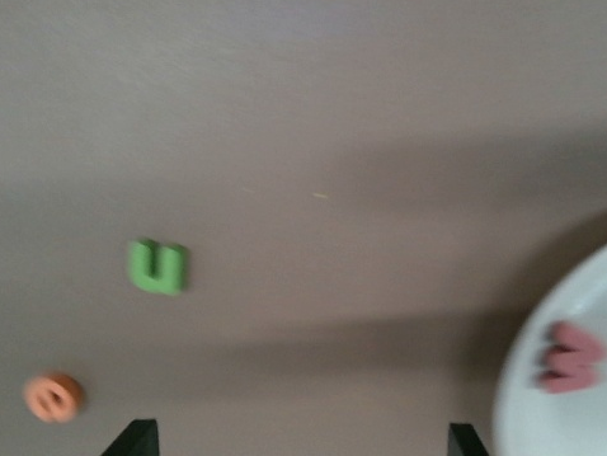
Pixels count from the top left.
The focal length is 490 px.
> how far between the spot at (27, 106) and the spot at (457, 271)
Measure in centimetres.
around 21.2 centimetres
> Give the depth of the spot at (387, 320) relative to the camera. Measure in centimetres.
around 23.4 centimetres
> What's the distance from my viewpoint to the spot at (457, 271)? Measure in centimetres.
around 22.3 centimetres
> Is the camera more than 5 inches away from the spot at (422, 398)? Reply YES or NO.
YES
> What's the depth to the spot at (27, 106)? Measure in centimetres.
around 23.7 centimetres
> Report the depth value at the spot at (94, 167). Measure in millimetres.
around 239 millimetres
